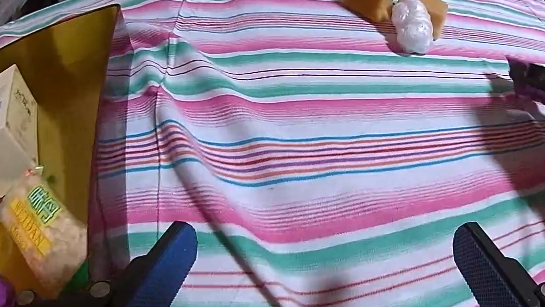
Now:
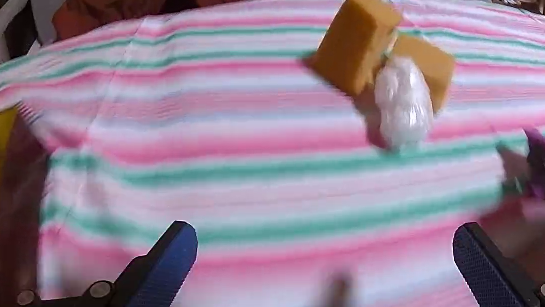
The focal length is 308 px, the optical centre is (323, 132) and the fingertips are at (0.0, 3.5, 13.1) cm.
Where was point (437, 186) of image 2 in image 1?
[440, 80]
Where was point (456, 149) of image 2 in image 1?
[452, 60]
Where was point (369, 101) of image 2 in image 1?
[387, 25]
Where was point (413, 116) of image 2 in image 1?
[420, 30]
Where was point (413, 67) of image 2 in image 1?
[419, 2]
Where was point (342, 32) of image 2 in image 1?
out of view
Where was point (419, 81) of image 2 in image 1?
[423, 10]
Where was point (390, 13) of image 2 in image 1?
out of view
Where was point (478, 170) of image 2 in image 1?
[470, 77]
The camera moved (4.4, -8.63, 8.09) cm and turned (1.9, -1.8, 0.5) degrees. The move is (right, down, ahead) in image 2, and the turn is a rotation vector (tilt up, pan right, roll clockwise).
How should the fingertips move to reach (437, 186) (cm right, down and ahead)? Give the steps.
Match in image 1: (440, 80)
Lens distortion: too large to triangulate
Estimated depth ≈ 21.1 cm
Right of the camera ≈ 8.3 cm
Down from the camera ≈ 3.9 cm
Offset = (right, down, depth) - fingertips = (8.3, 3.9, 21.1) - (0.0, 3.5, 13.1) = (8.3, 0.4, 8.0) cm
Between the fingers? no
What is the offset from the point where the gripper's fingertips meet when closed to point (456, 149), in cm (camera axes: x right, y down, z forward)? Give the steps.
Match in image 1: (452, 60)
Lens distortion: too large to triangulate
Estimated depth ≈ 24.0 cm
Right of the camera ≈ 11.1 cm
Down from the camera ≈ 1.4 cm
Offset = (right, down, depth) - fingertips = (11.1, 1.4, 24.0) - (0.0, 3.5, 13.1) = (11.1, -2.1, 10.9) cm
Between the fingers? no
